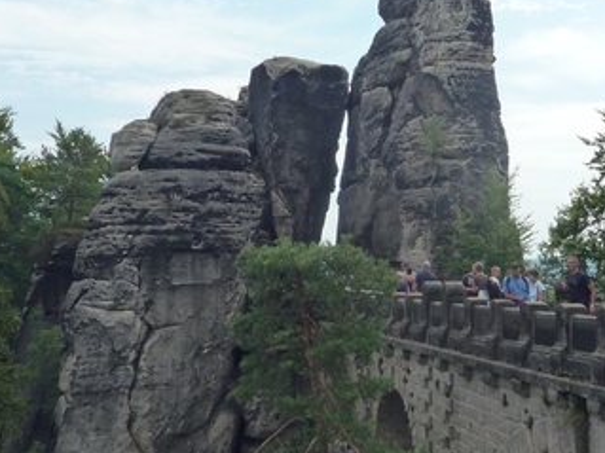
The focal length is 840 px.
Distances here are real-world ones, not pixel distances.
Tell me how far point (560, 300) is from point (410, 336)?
5682 mm

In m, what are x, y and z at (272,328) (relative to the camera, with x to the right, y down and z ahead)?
(-0.51, 1.79, 15.27)

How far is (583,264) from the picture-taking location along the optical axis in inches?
857

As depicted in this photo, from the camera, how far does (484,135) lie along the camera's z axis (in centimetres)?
3503

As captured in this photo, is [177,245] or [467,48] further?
[467,48]

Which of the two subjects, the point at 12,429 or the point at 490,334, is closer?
the point at 490,334

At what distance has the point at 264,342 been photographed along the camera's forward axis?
1544cm

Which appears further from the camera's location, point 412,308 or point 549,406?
point 412,308

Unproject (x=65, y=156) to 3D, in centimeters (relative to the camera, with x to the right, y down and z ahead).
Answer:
(-972, -296, 3631)

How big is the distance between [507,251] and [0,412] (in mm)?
17767

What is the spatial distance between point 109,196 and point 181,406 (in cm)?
711

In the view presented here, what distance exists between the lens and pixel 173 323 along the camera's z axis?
27446 mm

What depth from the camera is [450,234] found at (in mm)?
33538

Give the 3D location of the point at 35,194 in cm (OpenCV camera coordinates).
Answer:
(-1019, -130, 3404)

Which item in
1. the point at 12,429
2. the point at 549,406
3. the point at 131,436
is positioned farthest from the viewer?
the point at 131,436

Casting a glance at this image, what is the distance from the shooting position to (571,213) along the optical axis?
23390 mm

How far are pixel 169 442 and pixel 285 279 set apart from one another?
44.4 feet

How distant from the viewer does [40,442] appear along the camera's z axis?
29.1m

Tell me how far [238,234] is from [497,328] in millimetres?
16053

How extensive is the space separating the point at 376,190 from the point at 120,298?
14.1 meters

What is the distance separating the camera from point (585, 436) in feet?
35.4

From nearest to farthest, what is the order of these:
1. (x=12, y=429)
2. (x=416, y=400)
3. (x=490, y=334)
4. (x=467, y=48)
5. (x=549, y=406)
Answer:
(x=549, y=406) → (x=490, y=334) → (x=416, y=400) → (x=12, y=429) → (x=467, y=48)

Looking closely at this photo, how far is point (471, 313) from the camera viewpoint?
1506cm
